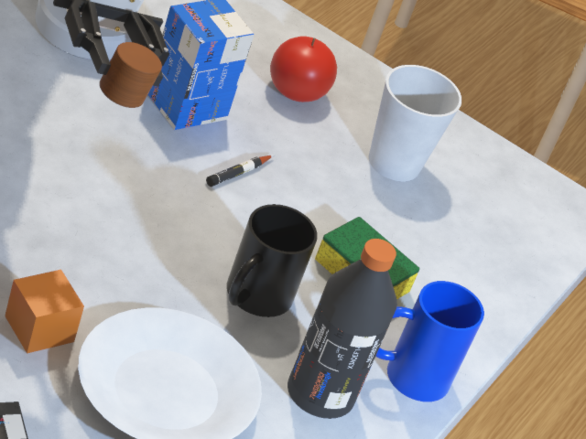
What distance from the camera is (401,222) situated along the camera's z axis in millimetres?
2064

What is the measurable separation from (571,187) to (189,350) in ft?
1.925

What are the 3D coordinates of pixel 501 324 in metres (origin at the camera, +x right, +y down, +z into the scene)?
(0.221, 0.111, 1.987)

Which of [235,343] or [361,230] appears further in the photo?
[361,230]

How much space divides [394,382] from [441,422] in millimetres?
62

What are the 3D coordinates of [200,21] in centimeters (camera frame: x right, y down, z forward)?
(-9.9, -21.4, 202.2)

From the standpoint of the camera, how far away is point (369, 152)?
83.94 inches

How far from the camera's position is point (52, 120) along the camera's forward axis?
203.2 centimetres

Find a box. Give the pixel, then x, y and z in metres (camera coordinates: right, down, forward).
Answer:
(201,62), at (-0.098, -0.169, 2.018)

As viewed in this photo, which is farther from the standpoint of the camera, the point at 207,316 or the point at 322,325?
the point at 207,316

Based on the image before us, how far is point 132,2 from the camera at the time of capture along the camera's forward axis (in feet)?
5.677

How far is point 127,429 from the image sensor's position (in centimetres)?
171.4

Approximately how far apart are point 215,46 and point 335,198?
0.708 feet

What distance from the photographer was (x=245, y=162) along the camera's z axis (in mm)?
2050

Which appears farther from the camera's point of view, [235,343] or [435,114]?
[435,114]

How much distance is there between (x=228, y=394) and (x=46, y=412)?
17.9 centimetres

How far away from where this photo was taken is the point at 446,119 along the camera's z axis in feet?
6.728

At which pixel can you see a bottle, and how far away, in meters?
[345, 334], 1.742 meters

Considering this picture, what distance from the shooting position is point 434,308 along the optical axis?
1.872 metres
